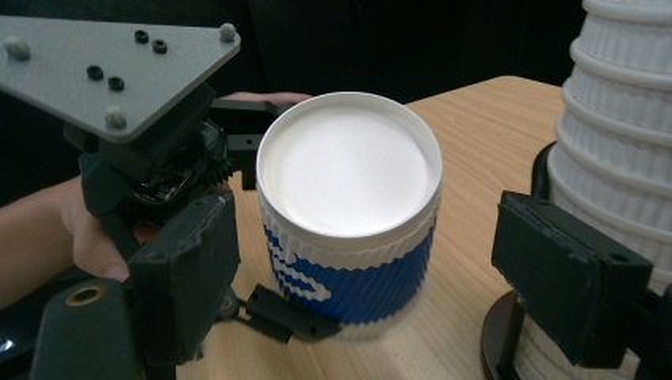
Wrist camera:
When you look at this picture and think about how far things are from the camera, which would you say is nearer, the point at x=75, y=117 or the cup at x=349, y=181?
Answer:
The point at x=75, y=117, by the look of it.
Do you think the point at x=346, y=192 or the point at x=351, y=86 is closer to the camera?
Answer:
The point at x=346, y=192 is the nearer one.
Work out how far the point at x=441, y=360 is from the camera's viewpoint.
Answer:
About 211 millimeters from the camera.
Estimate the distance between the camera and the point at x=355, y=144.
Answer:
It's about 142 millimeters away.
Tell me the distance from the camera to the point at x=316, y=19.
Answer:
Approximately 1149 millimeters.
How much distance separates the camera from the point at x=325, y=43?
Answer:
Roughly 1197 millimeters.
